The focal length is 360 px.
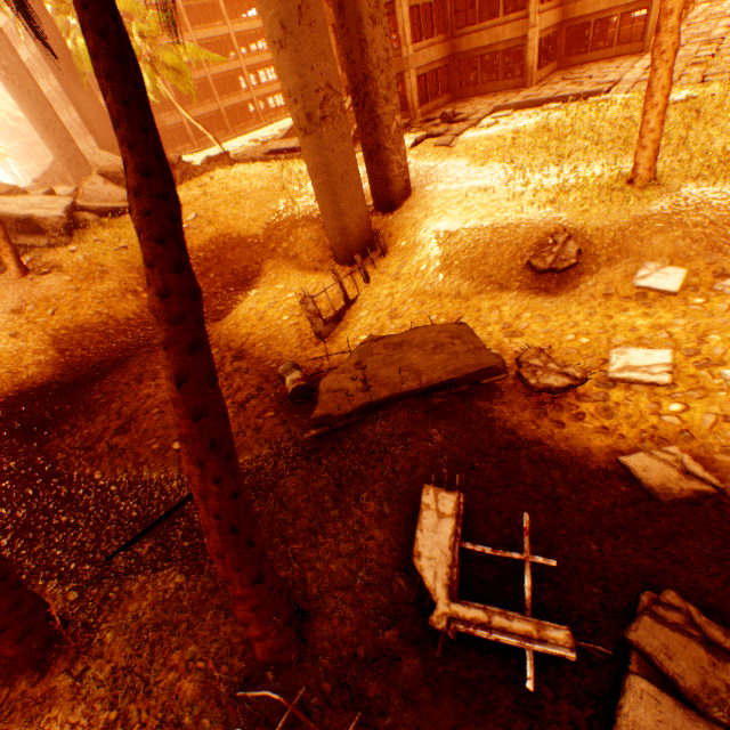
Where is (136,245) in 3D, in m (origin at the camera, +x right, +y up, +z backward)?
(-8.86, 4.62, -14.13)

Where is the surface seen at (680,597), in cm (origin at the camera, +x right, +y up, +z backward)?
(304, -224, -352)

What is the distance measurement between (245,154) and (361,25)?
2069cm

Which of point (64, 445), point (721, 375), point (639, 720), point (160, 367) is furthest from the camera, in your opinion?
point (160, 367)

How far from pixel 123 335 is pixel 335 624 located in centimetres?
1160

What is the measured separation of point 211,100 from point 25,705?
51.7 meters

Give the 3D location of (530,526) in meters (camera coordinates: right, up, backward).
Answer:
(2.14, -2.08, -4.71)

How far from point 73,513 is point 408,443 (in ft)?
20.3

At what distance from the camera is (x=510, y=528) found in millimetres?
4633

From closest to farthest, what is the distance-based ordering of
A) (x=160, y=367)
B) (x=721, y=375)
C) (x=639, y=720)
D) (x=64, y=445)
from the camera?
(x=639, y=720), (x=721, y=375), (x=64, y=445), (x=160, y=367)

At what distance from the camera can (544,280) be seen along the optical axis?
9422 mm

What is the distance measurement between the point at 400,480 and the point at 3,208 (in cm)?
1753

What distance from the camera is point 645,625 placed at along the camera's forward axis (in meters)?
3.39

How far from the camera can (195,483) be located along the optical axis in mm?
2852

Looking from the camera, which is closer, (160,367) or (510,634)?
(510,634)

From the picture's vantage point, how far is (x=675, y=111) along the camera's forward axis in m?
13.4

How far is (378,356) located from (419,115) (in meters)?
21.1

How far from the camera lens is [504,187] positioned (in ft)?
42.1

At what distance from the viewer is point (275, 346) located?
428 inches

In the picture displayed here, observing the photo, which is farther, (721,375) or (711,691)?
(721,375)

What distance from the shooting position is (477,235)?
10.7m

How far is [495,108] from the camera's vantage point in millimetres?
19219

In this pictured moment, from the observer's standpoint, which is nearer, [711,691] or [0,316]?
[711,691]
